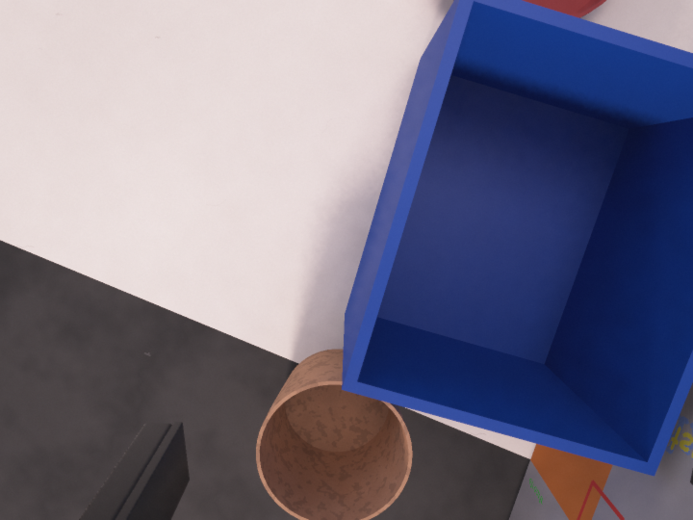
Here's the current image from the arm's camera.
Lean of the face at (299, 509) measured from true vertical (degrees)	4°
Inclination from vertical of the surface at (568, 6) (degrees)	90°
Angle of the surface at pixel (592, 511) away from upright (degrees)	0°
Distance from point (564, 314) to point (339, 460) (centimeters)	10.2 cm
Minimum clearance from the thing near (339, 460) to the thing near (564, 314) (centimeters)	1.0 cm
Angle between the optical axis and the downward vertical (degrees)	9°
